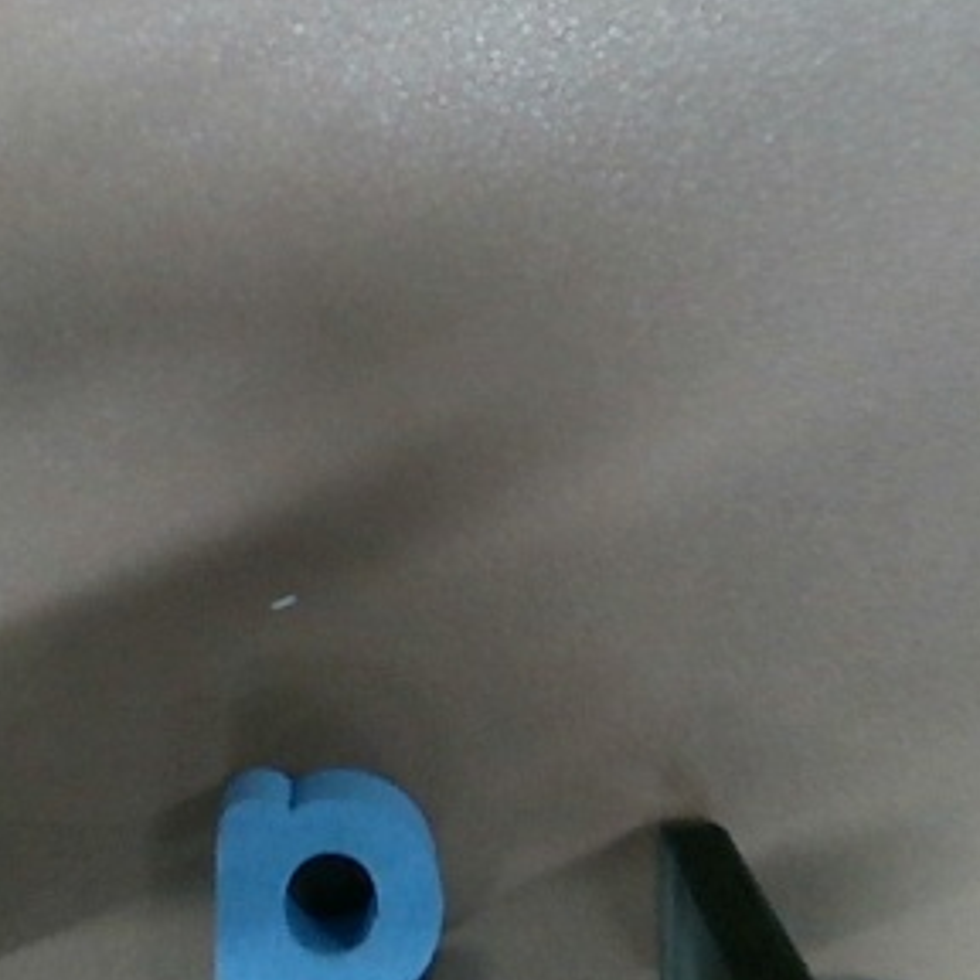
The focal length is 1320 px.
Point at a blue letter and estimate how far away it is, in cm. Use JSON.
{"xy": [328, 855], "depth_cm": 14.2}
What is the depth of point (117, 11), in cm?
12.9
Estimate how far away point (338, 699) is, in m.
0.140
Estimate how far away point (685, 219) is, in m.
0.132
